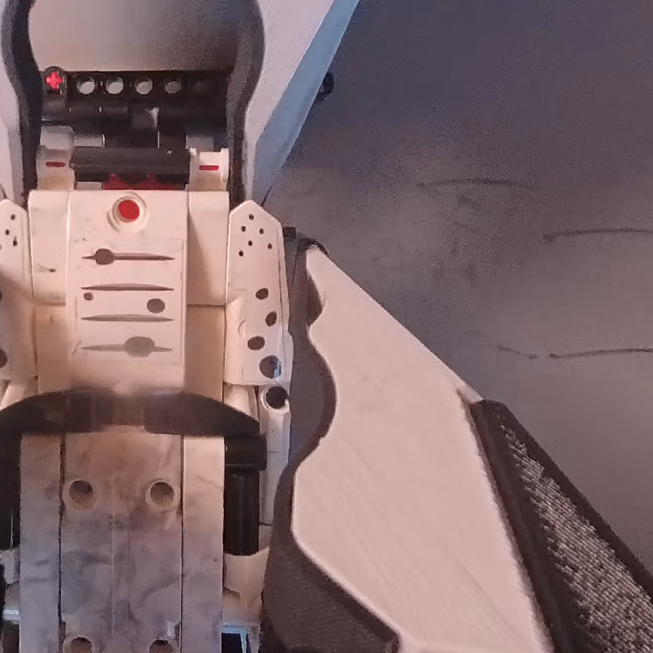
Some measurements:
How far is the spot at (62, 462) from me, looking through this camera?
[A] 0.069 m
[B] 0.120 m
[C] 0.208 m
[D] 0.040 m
[B]
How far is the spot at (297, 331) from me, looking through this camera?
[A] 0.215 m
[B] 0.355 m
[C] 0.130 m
[C]
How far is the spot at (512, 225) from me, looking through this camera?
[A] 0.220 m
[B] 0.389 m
[A]
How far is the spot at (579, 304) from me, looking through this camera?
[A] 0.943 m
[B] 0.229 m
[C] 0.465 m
[B]
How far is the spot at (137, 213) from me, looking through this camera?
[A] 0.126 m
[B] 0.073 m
[A]
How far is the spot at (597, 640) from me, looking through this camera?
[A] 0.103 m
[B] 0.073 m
[B]
